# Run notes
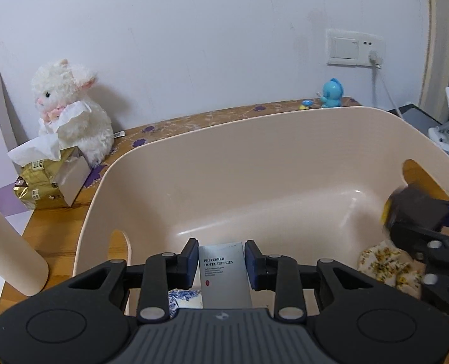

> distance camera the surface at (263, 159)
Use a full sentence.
The surface at (263, 159) lies at roughly 24.1cm from the camera.
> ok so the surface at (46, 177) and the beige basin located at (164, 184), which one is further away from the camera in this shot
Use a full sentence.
Of the surface at (46, 177) and the beige basin located at (164, 184), the one farther from the camera is the surface at (46, 177).
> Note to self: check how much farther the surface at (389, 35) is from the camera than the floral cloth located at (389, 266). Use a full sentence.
With the floral cloth located at (389, 266) set to zero depth, the surface at (389, 35) sits at 24.0cm.
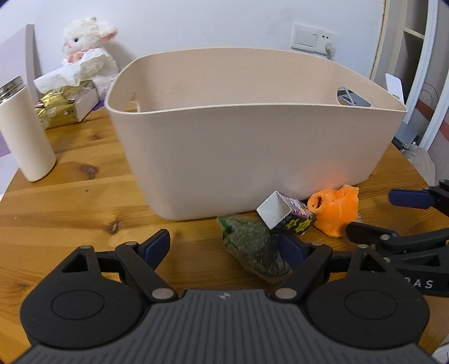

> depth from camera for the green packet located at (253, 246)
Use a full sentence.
The green packet located at (253, 246) appears at a camera distance of 15.0cm.
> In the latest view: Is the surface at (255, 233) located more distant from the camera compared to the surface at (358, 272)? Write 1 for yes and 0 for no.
1
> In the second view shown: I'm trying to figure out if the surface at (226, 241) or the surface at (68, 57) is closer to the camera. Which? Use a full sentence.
For the surface at (226, 241) versus the surface at (68, 57), closer to the camera is the surface at (226, 241).
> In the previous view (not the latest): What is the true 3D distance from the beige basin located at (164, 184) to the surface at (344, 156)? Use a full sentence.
The beige basin located at (164, 184) and the surface at (344, 156) sit about 20.6cm from each other.
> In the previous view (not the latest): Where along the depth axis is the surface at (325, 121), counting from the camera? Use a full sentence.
The camera's distance to the surface at (325, 121) comes out to 22.5cm.
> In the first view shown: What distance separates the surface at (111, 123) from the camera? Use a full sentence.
The scene depth at the surface at (111, 123) is 50.5cm.
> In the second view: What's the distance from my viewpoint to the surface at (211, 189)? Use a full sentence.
As far as I can tell, the surface at (211, 189) is 15.8cm from the camera.
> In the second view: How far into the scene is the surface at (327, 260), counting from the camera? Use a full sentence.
The z-distance from the camera to the surface at (327, 260) is 8.3cm.
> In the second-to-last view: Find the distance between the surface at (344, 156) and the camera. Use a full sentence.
The surface at (344, 156) appears at a camera distance of 25.3cm.
